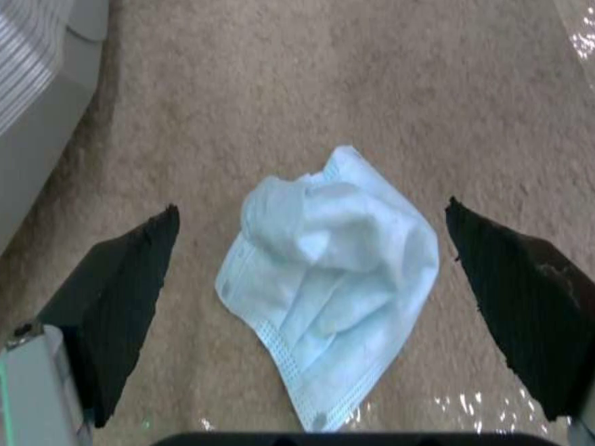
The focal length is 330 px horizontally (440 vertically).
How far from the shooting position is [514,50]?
0.24m

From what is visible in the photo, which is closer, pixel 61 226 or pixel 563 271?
pixel 563 271

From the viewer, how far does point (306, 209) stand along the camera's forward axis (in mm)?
143

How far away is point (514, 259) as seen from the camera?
3.56 inches

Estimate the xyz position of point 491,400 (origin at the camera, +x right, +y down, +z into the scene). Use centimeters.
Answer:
(9.7, 6.6, 16.7)

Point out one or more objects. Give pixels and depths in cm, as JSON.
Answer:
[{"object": "crumpled light-blue cloth", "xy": [328, 279], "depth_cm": 16.7}]

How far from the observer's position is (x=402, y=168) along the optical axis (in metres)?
0.21

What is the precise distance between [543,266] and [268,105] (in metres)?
0.18

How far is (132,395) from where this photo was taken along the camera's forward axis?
171 mm

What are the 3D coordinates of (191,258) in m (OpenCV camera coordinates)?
(-0.062, 0.016, 0.191)

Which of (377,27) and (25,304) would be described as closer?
(25,304)

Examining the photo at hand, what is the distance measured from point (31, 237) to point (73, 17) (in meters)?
0.10

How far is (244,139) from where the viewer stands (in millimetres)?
217

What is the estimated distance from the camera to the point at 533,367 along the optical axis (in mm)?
85

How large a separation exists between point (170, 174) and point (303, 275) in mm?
105

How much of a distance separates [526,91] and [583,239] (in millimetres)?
82

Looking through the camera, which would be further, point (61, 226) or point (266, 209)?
point (61, 226)

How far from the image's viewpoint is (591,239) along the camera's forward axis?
19.2 cm
